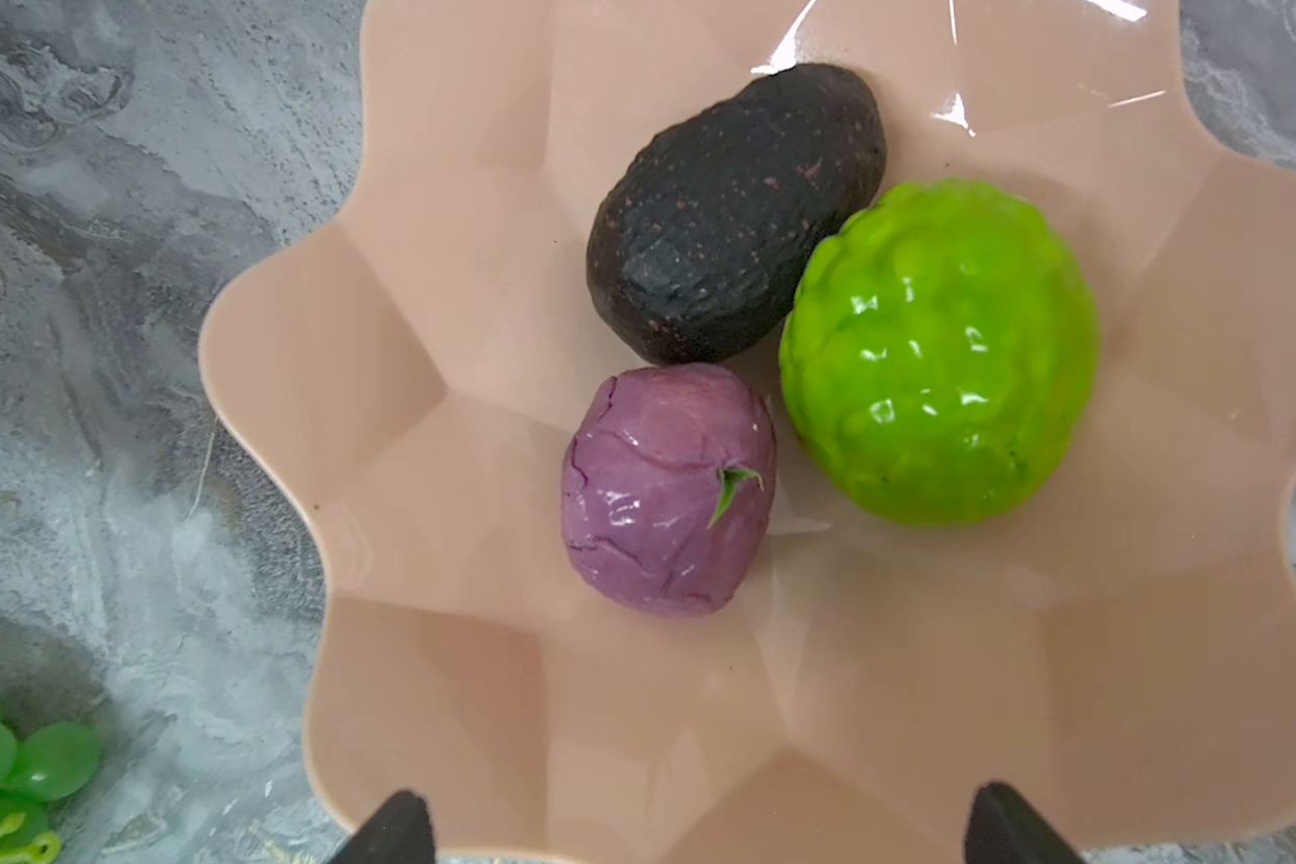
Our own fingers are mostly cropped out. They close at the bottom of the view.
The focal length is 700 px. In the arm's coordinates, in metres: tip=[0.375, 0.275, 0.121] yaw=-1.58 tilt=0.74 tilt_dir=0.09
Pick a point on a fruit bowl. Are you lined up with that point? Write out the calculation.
Fruit bowl: pixel (745, 760)
Spot straight below the gripper: (714, 746)
Gap right in the image ≈ 0.007 m
Gap up in the image ≈ -0.003 m
Image right, in the arm's axes = (cos(yaw), sin(yaw)) = (cos(-1.58), sin(-1.58)) = (-0.009, -1.000)
Image up, in the arm's axes = (-sin(yaw), cos(yaw)) = (1.000, -0.009)
Move = gap right × image right + gap up × image up = 0.007 × (-0.009, -1.000) + (-0.003) × (1.000, -0.009) = (-0.003, -0.007) m
Target = tip + move = (0.375, 0.275) + (-0.003, -0.007) = (0.372, 0.268) m
Length of the move = √((-0.003)² + (-0.007)²) = 0.008 m
Lined up (within 0.02 m)? 0.008 < 0.02, so yes
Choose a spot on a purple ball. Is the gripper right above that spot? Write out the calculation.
Purple ball: pixel (669, 473)
Spot straight below the gripper: (714, 746)
Gap right in the image ≈ -0.008 m
Gap up in the image ≈ 0.055 m
Image right, in the arm's axes = (cos(yaw), sin(yaw)) = (cos(-1.58), sin(-1.58)) = (-0.009, -1.000)
Image up, in the arm's axes = (-sin(yaw), cos(yaw)) = (1.000, -0.009)
Move = gap right × image right + gap up × image up = -0.008 × (-0.009, -1.000) + 0.055 × (1.000, -0.009) = (0.055, 0.008) m
Target = tip + move = (0.375, 0.275) + (0.055, 0.008) = (0.430, 0.283) m
Length of the move = √(0.055² + 0.008²) = 0.056 m
Lined up (within 0.02 m)? 0.056 ≥ 0.02, so no
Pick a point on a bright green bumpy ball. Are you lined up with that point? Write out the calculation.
Bright green bumpy ball: pixel (940, 333)
Spot straight below the gripper: (714, 746)
Gap right in the image ≈ 0.047 m
Gap up in the image ≈ 0.076 m
Image right, in the arm's axes = (cos(yaw), sin(yaw)) = (cos(-1.58), sin(-1.58)) = (-0.009, -1.000)
Image up, in the arm's axes = (-sin(yaw), cos(yaw)) = (1.000, -0.009)
Move = gap right × image right + gap up × image up = 0.047 × (-0.009, -1.000) + 0.076 × (1.000, -0.009) = (0.076, -0.048) m
Target = tip + move = (0.375, 0.275) + (0.076, -0.048) = (0.451, 0.227) m
Length of the move = √(0.076² + (-0.048)²) = 0.090 m
Lined up (within 0.02 m)? 0.090 ≥ 0.02, so no
